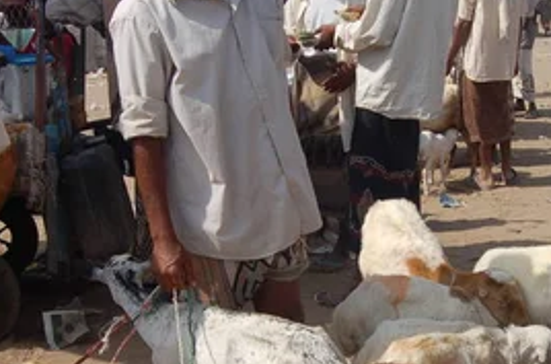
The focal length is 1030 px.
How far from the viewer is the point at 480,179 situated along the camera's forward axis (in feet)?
33.3

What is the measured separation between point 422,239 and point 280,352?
6.34 feet

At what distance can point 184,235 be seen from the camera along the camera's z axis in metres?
4.21

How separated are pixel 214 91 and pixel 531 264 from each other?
6.92 ft

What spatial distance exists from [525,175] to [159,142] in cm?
723

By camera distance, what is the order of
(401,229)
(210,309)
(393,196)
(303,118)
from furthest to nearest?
(303,118) → (393,196) → (401,229) → (210,309)

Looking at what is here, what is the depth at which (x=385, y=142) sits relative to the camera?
22.2ft

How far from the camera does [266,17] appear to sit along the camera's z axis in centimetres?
415

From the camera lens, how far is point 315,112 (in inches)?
332

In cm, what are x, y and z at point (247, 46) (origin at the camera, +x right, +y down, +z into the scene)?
(-10, -53, 408)

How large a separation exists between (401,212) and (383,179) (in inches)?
36.2

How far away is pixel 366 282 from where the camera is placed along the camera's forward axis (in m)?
5.15

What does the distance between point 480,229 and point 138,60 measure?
524 cm

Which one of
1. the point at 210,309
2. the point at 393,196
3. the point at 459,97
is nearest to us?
the point at 210,309

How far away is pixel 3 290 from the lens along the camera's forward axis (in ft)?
20.5

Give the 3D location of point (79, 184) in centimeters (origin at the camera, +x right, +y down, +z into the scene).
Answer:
(-120, 2, 657)

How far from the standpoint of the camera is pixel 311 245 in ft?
26.3

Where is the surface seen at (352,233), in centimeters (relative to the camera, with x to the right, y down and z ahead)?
(55, 37, 739)

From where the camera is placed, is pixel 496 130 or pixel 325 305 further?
pixel 496 130

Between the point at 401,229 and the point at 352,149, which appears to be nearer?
the point at 401,229

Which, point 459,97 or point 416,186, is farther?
point 459,97

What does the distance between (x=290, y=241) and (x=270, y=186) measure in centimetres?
27

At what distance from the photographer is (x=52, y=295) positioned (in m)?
7.17
